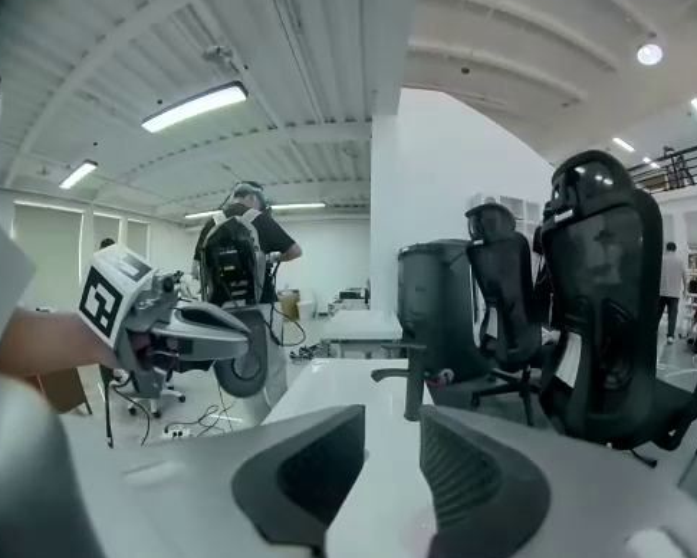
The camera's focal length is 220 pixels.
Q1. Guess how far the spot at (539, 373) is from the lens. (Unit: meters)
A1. 0.98 metres or so.

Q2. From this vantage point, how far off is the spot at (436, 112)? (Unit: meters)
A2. Depth: 2.53 metres.

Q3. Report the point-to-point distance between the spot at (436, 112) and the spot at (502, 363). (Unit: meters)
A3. It's about 3.29 metres.

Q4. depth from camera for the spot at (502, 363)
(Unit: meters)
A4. 0.87 metres.

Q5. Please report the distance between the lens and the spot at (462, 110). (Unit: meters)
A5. It's 2.52 metres away.

